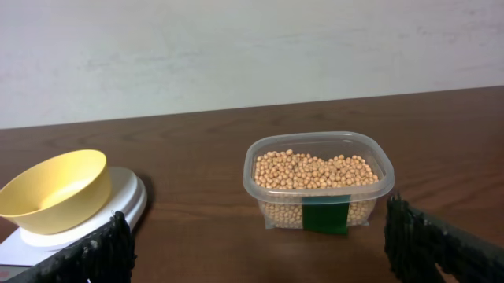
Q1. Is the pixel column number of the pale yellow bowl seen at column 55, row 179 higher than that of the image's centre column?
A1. no

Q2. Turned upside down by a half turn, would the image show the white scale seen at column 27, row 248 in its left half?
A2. no

